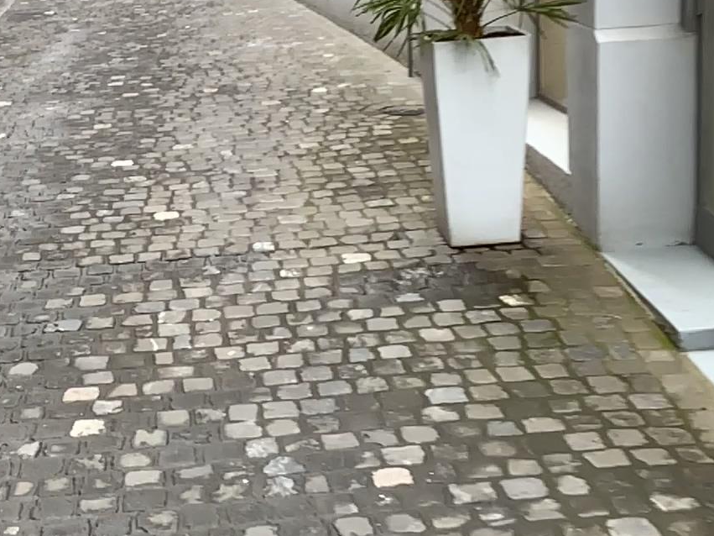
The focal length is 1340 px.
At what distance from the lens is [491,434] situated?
10.6 ft

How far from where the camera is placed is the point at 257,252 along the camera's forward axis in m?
4.61

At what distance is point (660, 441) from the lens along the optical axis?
3.19 m

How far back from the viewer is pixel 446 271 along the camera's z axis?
4.38m

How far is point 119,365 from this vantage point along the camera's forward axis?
12.1ft

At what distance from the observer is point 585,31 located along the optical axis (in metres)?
4.42

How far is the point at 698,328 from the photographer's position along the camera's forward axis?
3741 mm

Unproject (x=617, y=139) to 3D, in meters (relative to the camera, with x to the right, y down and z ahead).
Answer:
(0.82, -0.41, 4.35)

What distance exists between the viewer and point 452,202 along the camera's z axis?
453 cm

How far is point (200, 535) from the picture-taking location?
2.82 meters
